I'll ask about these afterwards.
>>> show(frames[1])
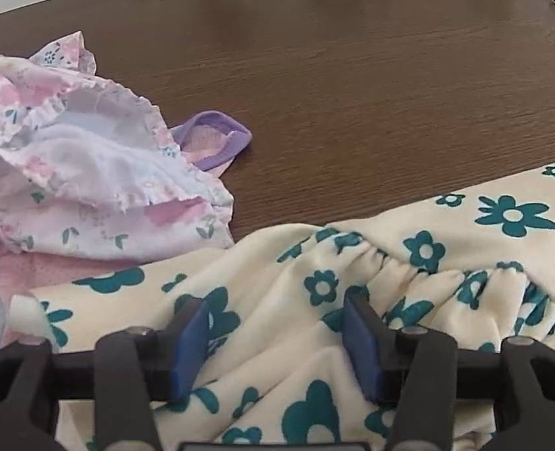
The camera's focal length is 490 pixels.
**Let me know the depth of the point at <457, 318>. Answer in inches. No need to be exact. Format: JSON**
{"answer_in": 5}

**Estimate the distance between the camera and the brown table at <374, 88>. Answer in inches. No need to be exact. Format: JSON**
{"answer_in": 12}

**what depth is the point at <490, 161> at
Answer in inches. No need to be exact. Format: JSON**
{"answer_in": 10}

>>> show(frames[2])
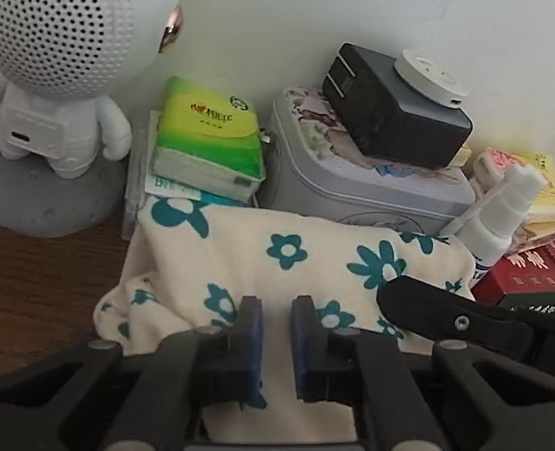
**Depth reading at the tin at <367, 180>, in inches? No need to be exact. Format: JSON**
{"answer_in": 8}

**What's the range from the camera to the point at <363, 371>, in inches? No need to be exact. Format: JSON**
{"answer_in": 4}

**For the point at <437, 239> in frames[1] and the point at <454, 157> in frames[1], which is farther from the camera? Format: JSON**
{"answer": "point at <454, 157> in frames[1]"}

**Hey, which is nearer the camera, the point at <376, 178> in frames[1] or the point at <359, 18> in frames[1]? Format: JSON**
{"answer": "point at <376, 178> in frames[1]"}

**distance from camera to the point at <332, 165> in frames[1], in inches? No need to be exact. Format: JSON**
{"answer_in": 10}

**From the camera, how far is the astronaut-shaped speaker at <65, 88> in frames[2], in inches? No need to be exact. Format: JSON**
{"answer_in": 6}

